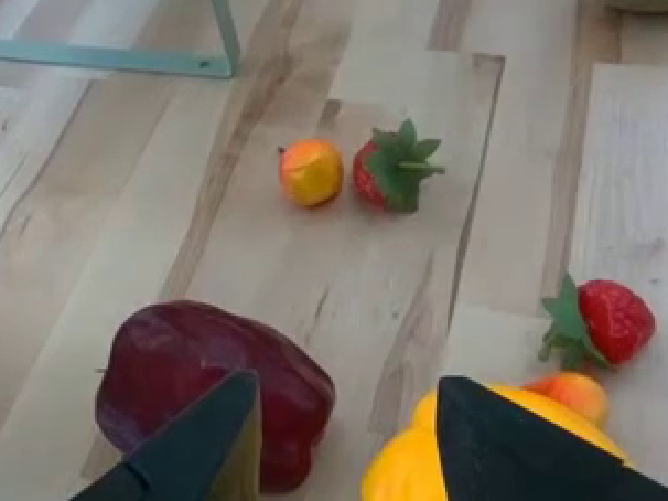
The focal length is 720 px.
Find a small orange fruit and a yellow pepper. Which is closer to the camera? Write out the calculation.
Small orange fruit: at (309, 173), depth ≈ 32.7 cm
Yellow pepper: at (402, 488), depth ≈ 20.8 cm
Depths: 20.8 < 32.7
Closer to the camera: yellow pepper
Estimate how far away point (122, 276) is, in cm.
34.0
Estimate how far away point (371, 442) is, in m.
0.276
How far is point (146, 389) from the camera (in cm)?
24.0
